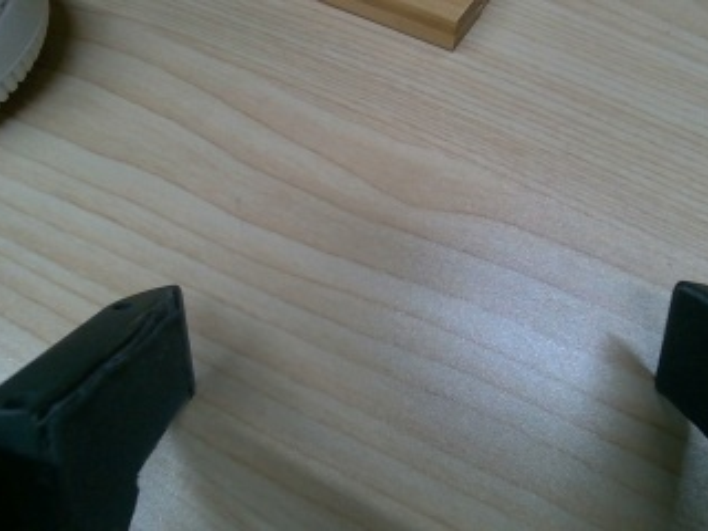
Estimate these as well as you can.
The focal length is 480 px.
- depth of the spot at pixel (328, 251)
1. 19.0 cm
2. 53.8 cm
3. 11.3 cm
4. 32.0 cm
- 3
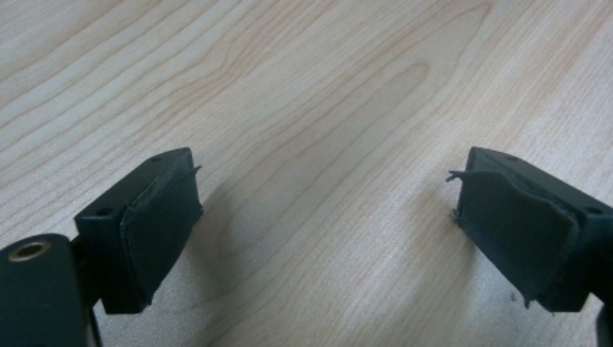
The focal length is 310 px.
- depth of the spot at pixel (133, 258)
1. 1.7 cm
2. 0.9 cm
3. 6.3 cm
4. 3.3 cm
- 3
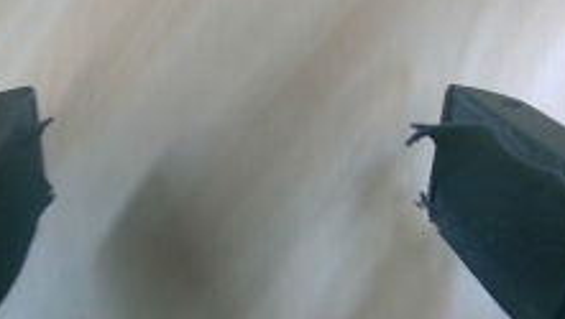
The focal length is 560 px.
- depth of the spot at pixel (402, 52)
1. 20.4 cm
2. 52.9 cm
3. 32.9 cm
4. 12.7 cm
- 4
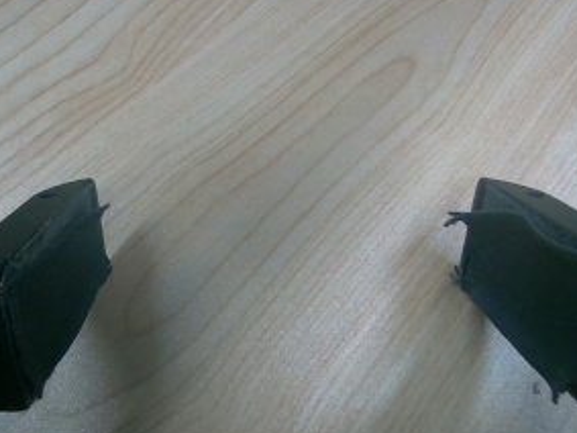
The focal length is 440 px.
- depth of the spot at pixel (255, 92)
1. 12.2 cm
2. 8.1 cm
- 1
